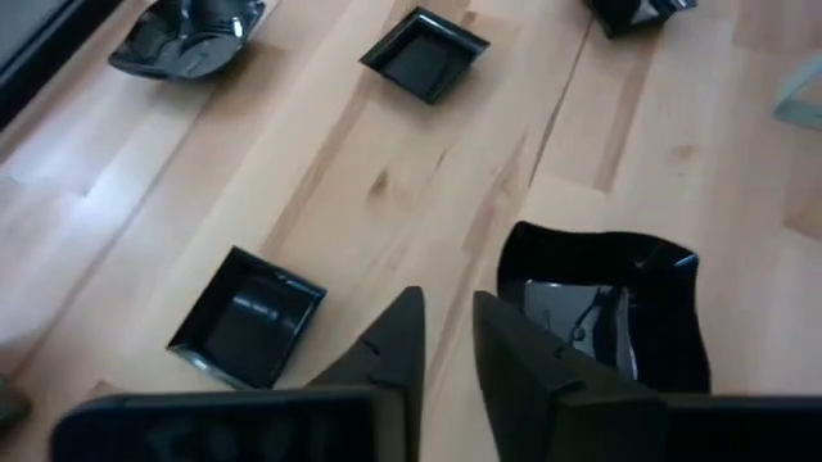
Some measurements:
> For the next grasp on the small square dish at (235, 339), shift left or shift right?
Left
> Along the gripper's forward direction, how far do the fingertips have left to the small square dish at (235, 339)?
About 8.6 centimetres
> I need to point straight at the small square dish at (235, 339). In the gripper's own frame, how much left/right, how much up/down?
10.3 centimetres to the left, 6.9 centimetres down
